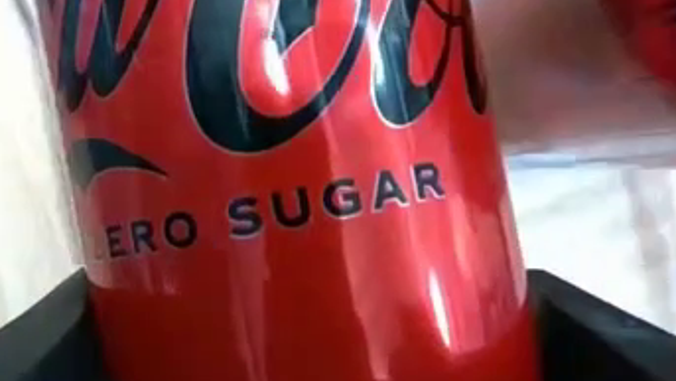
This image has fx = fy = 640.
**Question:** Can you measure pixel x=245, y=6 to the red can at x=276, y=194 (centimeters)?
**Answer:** 2.2 centimeters

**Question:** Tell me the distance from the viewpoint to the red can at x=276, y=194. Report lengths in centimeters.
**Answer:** 7.4 centimeters

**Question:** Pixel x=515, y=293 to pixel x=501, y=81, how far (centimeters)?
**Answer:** 6.7 centimeters

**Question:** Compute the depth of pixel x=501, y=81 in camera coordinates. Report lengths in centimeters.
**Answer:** 14.2 centimeters

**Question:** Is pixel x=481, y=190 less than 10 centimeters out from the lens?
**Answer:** yes

